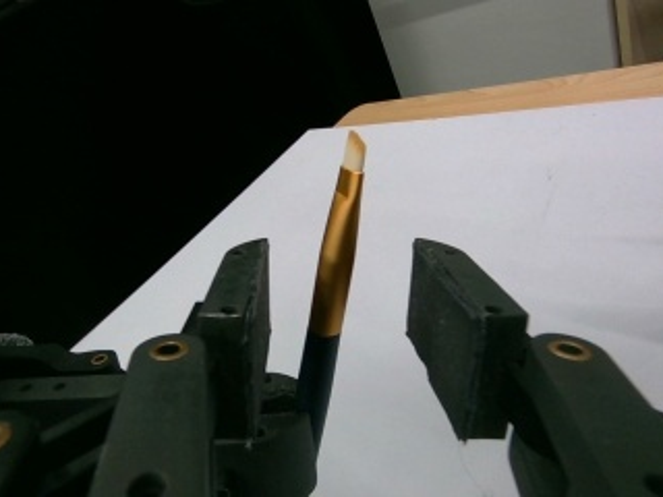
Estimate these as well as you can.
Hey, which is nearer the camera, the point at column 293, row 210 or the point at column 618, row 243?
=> The point at column 618, row 243
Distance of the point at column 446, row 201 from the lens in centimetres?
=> 36.3 cm
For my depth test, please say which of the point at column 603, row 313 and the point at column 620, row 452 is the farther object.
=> The point at column 603, row 313
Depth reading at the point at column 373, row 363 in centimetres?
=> 27.2 cm
